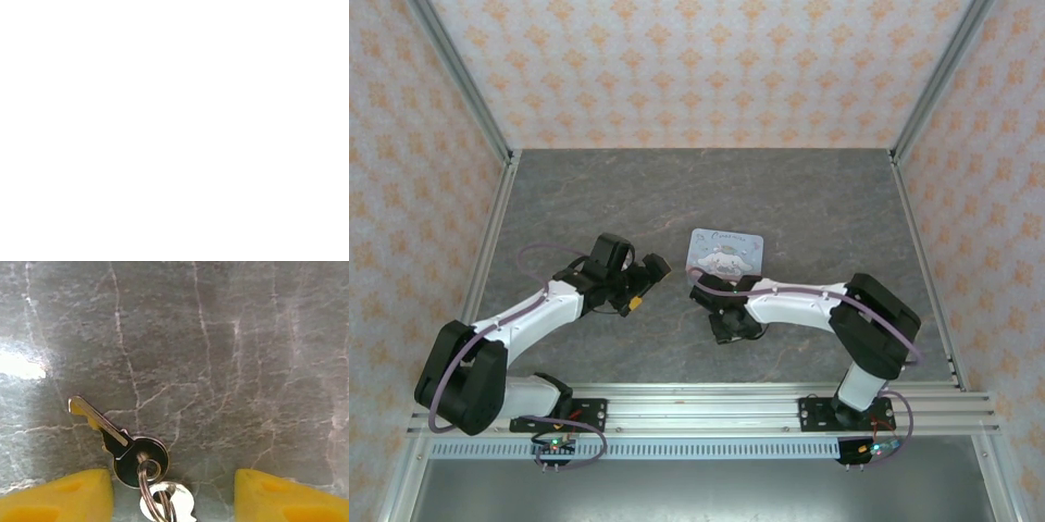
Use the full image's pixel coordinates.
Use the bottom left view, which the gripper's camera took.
the key at (115,439) side relative to gripper (left/right):
Left
Up or down in image to aim the gripper at the key at (115,439):
Up
